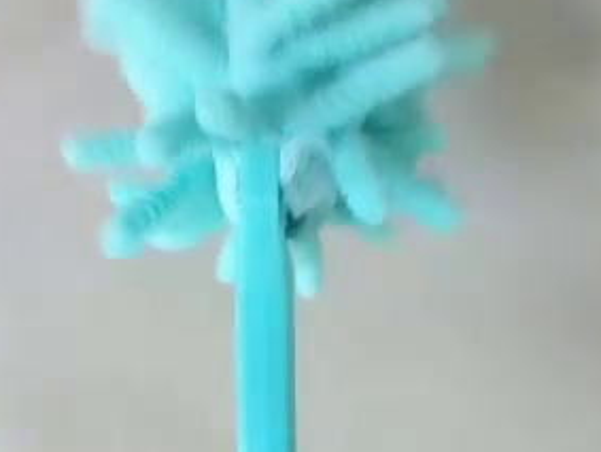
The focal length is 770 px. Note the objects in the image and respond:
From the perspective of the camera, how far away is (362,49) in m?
0.131

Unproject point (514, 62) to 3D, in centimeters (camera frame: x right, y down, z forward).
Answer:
(8.1, -6.3, 28.0)

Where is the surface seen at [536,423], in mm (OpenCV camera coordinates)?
(100, 80, 304)

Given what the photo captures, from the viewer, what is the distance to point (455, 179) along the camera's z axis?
0.304 meters

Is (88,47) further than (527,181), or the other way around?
(88,47)

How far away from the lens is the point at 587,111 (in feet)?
0.882

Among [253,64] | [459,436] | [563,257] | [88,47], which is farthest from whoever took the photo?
[88,47]

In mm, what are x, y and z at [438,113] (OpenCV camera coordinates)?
(55, -46, 302)

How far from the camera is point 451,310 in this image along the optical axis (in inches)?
12.46

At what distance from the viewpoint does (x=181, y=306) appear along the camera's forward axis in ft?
1.324

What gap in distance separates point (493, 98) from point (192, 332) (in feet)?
0.675

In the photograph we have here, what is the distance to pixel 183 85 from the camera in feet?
0.439

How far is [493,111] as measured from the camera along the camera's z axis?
28.9 cm

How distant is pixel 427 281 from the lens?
321 millimetres

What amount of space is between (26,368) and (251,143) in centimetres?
43.1

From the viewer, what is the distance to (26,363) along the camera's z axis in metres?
0.502

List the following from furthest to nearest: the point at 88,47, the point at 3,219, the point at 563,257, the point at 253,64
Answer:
the point at 3,219 > the point at 88,47 > the point at 563,257 > the point at 253,64

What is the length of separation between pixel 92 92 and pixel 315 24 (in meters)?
0.301

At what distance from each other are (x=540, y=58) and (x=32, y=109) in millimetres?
296

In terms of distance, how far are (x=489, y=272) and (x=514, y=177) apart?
0.134ft

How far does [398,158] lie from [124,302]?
0.312 metres

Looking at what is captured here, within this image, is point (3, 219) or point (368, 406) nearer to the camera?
point (368, 406)

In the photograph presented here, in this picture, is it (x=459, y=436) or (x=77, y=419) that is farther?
(x=77, y=419)
